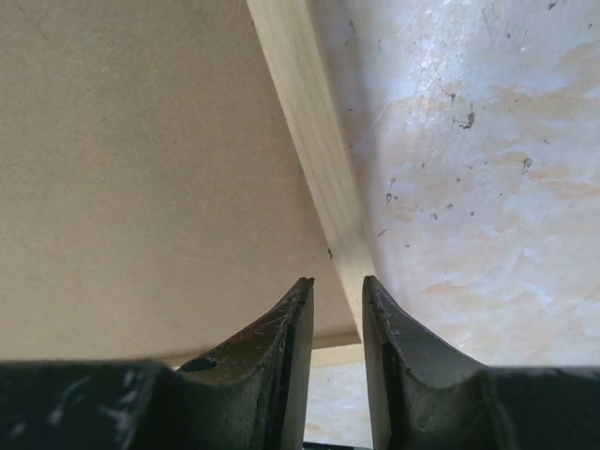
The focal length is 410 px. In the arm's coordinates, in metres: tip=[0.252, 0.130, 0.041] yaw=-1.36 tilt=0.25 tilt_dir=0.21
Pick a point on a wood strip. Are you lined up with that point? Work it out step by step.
Wood strip: pixel (282, 18)
Where the gripper would land: (338, 250)
Gap right in the image ≈ -0.016 m
Gap up in the image ≈ 0.085 m
Image right, in the arm's axes = (cos(yaw), sin(yaw)) = (cos(-1.36), sin(-1.36)) = (0.209, -0.978)
Image up, in the arm's axes = (-sin(yaw), cos(yaw)) = (0.978, 0.209)
Move = gap right × image right + gap up × image up = -0.016 × (0.209, -0.978) + 0.085 × (0.978, 0.209) = (0.080, 0.033) m
Target = tip + move = (0.252, 0.130) + (0.080, 0.033) = (0.332, 0.163) m
Length of the move = √(0.080² + 0.033²) = 0.087 m
Lined up (within 0.02 m)? 0.087 ≥ 0.02, so no
